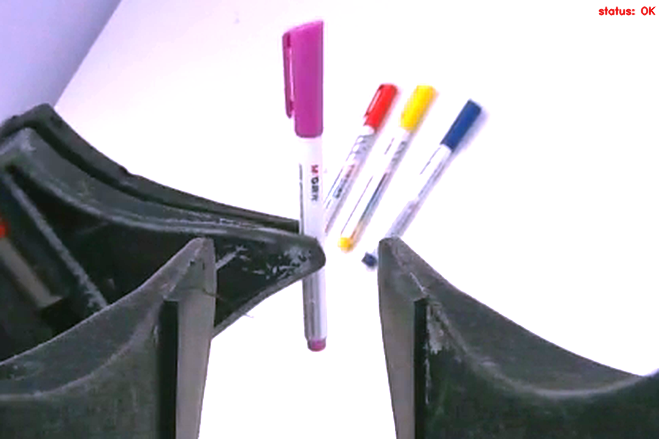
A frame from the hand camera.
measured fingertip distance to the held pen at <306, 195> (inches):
3.6
